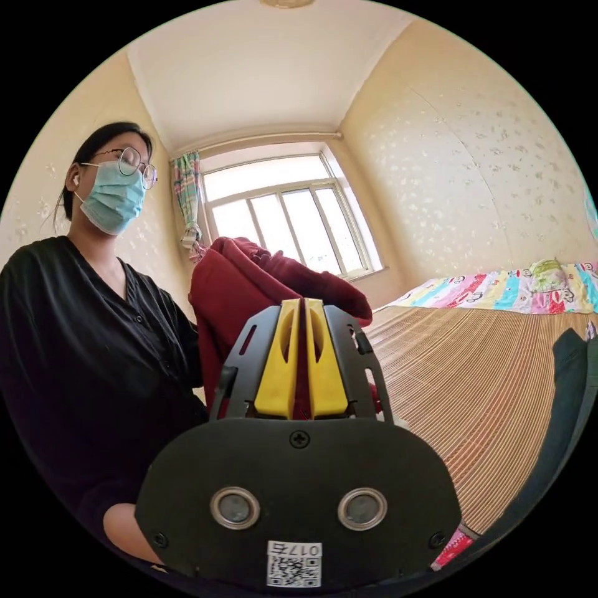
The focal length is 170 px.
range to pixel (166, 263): 1.43 m.
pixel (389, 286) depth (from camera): 2.13 m.
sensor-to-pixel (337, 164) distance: 2.13 m.
